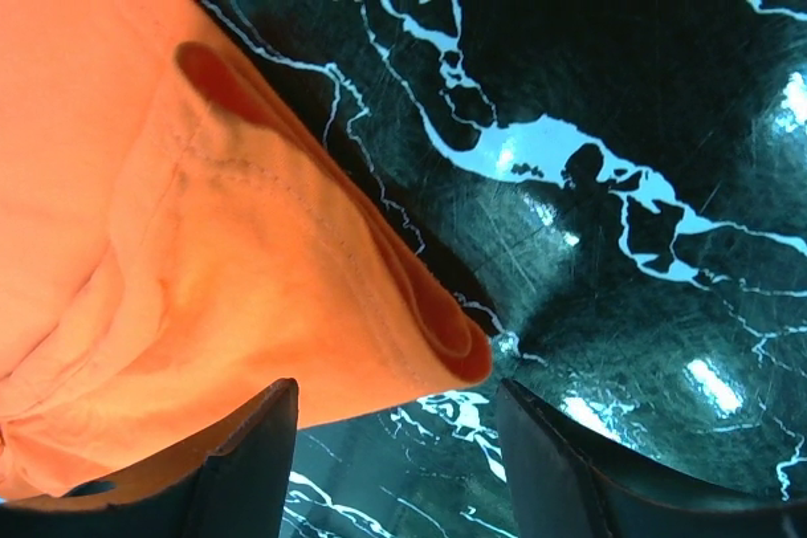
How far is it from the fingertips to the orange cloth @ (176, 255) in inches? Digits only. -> 2.9
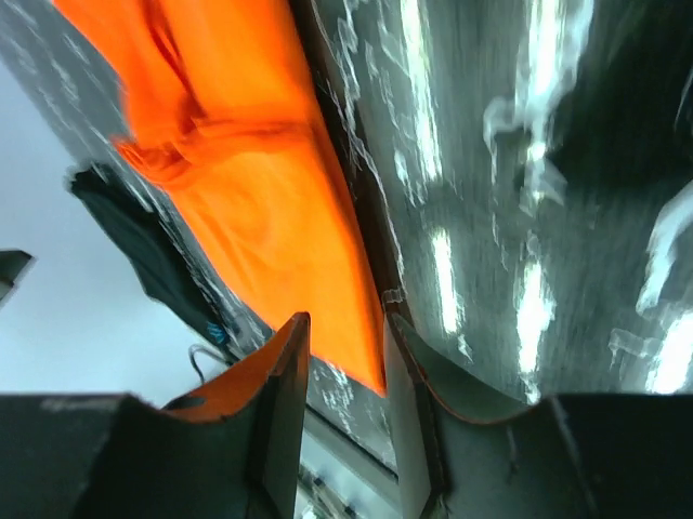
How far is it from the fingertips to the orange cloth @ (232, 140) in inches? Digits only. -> 4.4
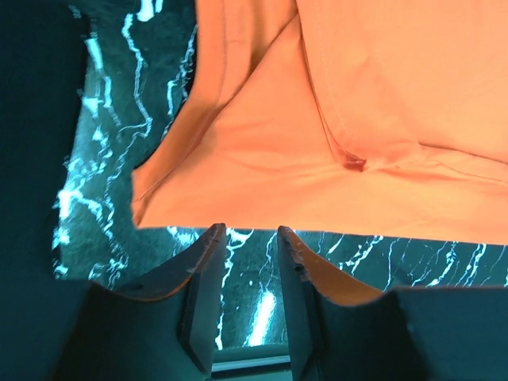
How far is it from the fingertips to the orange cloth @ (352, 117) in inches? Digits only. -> 5.9
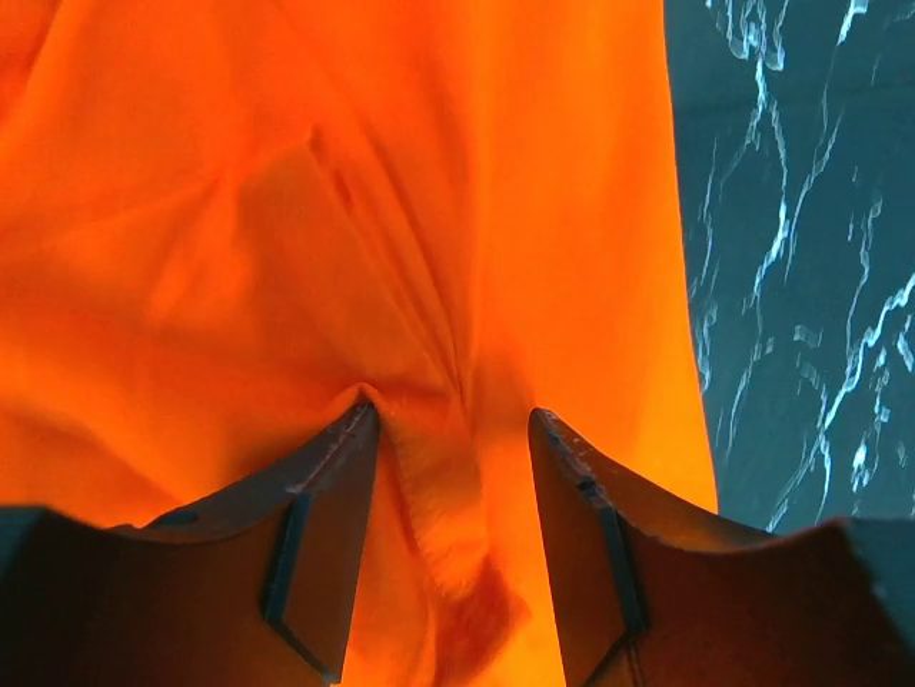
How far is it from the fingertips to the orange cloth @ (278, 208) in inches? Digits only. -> 2.7
